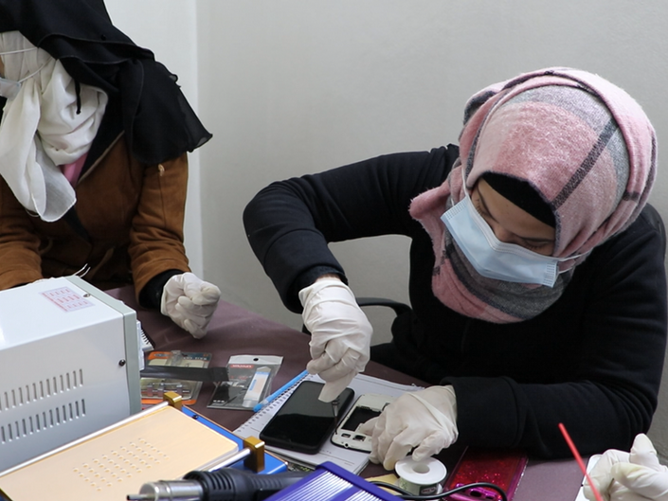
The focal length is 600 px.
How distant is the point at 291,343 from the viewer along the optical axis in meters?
1.06

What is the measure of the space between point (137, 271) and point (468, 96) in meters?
0.87

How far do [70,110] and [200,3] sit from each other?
3.20 feet

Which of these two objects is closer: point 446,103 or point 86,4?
point 86,4

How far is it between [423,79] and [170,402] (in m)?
1.11

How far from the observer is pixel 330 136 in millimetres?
1797

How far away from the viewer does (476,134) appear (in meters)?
0.94

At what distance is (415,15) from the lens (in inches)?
59.4

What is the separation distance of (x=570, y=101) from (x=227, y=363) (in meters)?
0.65

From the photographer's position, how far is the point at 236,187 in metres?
2.16

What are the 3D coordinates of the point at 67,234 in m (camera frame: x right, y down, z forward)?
(-0.65, -0.04, 1.46)

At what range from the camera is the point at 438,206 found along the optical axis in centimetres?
103

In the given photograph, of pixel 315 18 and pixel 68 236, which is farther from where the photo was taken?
pixel 315 18

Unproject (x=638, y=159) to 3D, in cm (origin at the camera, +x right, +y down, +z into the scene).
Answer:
(41, -12, 80)

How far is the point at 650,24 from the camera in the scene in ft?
3.75

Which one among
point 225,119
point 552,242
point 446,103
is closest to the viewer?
point 552,242

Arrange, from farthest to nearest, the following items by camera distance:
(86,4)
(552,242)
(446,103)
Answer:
(446,103)
(86,4)
(552,242)

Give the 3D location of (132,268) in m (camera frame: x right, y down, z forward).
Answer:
(-0.49, 0.04, 1.44)

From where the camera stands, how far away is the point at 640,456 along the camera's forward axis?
2.15 ft

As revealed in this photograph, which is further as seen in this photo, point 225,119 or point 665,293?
point 225,119

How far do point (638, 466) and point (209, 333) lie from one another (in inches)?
28.1

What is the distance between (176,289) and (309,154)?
34.0 inches

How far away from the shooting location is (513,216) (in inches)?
33.2
